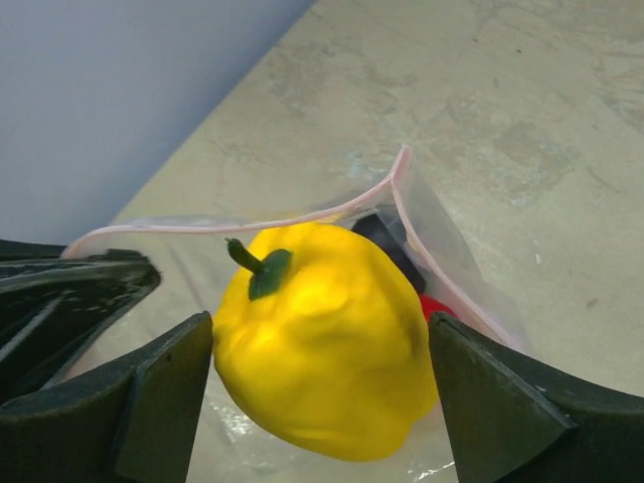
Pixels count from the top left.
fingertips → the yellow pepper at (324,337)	20mm
